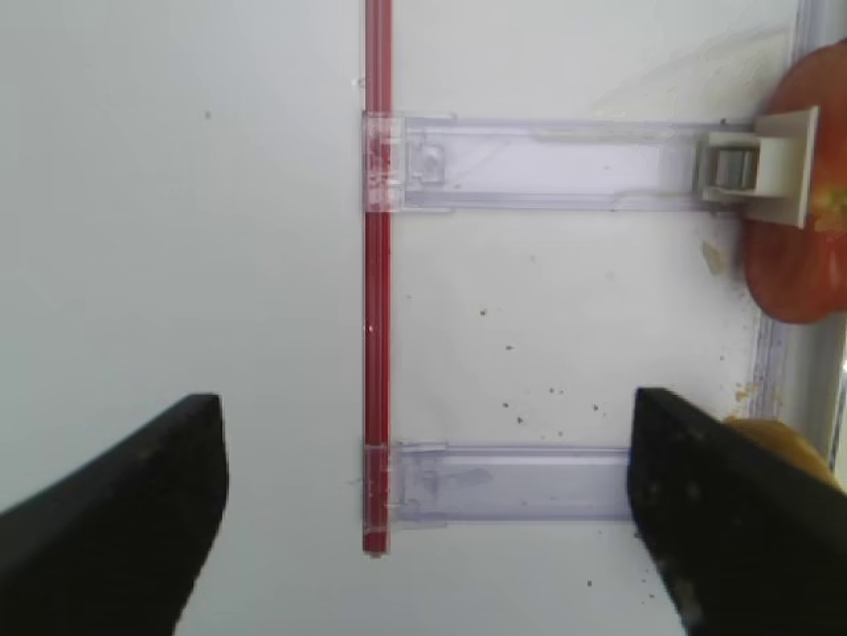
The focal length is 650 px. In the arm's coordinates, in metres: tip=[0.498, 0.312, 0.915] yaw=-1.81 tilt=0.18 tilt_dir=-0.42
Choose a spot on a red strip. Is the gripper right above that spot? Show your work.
Red strip: at (379, 265)
Going straight down, the gripper lands at: (412, 282)
Gap right in the picture: about -0.014 m
Gap up in the picture: about 0.007 m
Picture right, in the arm's axes = (cos(yaw), sin(yaw)) = (cos(-1.81), sin(-1.81)) = (-0.237, -0.972)
Picture up, in the arm's axes = (-sin(yaw), cos(yaw)) = (0.972, -0.237)
Move = gap right * picture right + gap up * picture up = -0.014 * (-0.237, -0.972) + 0.007 * (0.972, -0.237) = (0.010, 0.012) m
New position = tip + move = (0.498, 0.312) + (0.010, 0.012) = (0.508, 0.324) m
Length of the move = sqrt(0.010^2 + 0.012^2) = 0.016 m
Lined up (within 0.02 m)? 0.016 < 0.02, so yes
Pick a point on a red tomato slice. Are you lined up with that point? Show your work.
Red tomato slice: at (801, 251)
Going straight down, the gripper lands at: (412, 282)
Gap right in the picture: about 0.129 m
Gap up in the picture: about 0.019 m
Picture right, in the arm's axes = (cos(yaw), sin(yaw)) = (cos(-1.81), sin(-1.81)) = (-0.237, -0.972)
Picture up, in the arm's axes = (-sin(yaw), cos(yaw)) = (0.972, -0.237)
Move = gap right * picture right + gap up * picture up = 0.129 * (-0.237, -0.972) + 0.019 * (0.972, -0.237) = (-0.012, -0.130) m
New position = tip + move = (0.498, 0.312) + (-0.012, -0.130) = (0.486, 0.182) m
Length of the move = sqrt((-0.012)^2 + (-0.130)^2) = 0.131 m
Lined up (within 0.02 m)? 0.131 >= 0.02, so no
